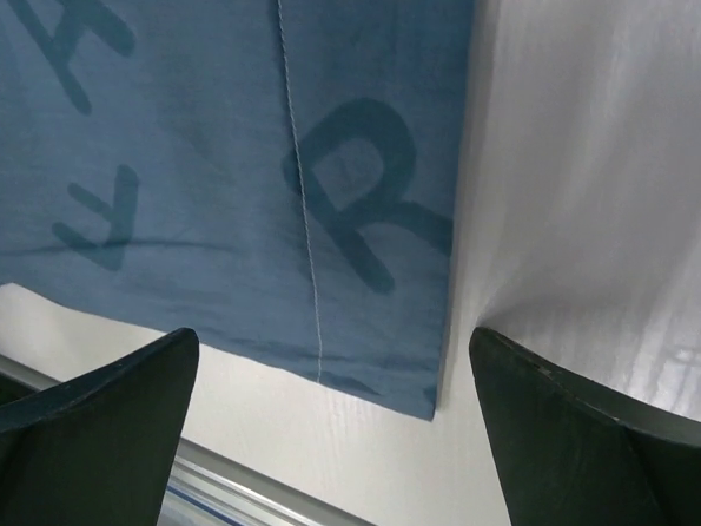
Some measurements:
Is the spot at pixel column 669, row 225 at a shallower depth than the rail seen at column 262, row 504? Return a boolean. True
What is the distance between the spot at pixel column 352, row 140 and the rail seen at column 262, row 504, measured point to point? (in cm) About 28.1 cm
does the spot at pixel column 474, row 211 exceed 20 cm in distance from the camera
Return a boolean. False
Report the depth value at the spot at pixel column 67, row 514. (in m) About 0.077 m
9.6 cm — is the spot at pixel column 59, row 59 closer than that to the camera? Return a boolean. False
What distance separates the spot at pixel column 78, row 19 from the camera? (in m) About 0.147 m
